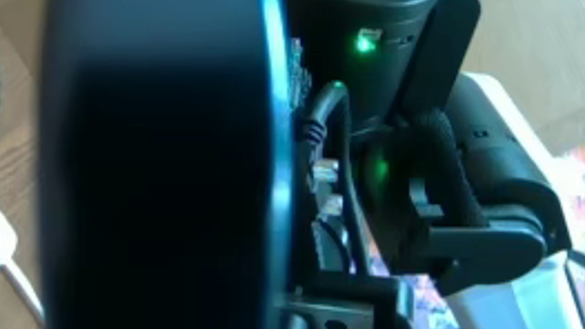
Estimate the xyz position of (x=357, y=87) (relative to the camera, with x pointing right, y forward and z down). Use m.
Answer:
(0.020, 0.238, -0.025)

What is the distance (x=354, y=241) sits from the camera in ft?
0.809

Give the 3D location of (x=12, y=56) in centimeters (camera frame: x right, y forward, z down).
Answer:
(-40.9, 100.0, -15.6)

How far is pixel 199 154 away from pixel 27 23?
1076 mm

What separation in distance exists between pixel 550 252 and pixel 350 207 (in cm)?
11.2

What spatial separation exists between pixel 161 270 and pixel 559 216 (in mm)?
282

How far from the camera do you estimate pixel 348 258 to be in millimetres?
237

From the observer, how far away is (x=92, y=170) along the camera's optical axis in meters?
0.044

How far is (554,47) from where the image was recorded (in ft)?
3.553

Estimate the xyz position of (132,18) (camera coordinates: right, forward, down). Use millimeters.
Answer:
(-10, 45, -9)

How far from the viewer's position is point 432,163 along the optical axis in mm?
277

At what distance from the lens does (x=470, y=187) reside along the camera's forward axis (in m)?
0.287

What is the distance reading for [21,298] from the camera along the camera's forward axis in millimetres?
745

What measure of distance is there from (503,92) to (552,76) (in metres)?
0.068

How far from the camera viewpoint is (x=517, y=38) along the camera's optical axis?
1.075 m

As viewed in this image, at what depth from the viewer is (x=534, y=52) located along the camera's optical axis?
1.084 m

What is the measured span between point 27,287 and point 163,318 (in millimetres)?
765
